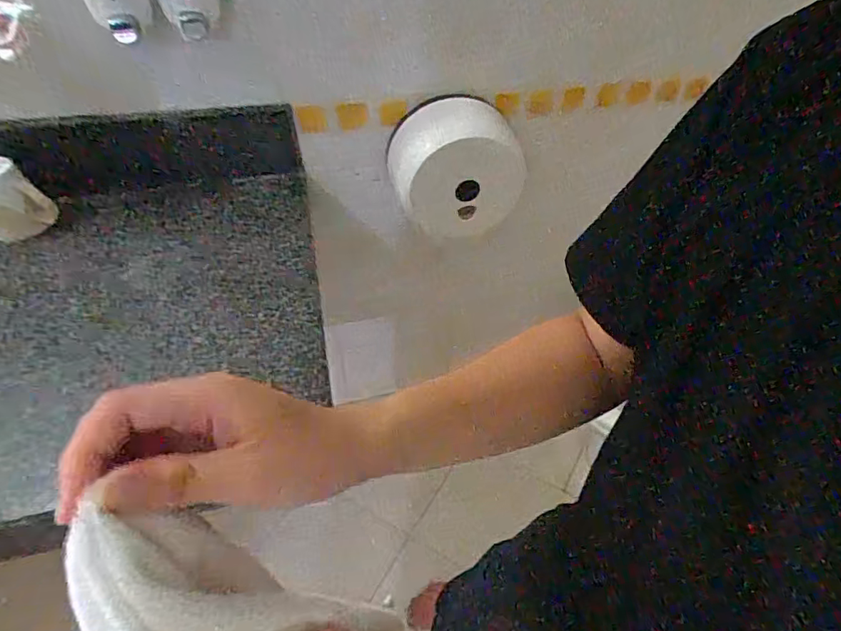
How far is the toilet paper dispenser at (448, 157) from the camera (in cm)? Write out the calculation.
Endpoints: (456, 94), (456, 238)
Actual span ≈ 28.1 cm
Apparent span = 238 − 94 = 144 px
Focal length ≈ 520 px
Distance = focal length × actual span ÷ apparent span = 520 × 28.1 ÷ 144 = 101.5 cm
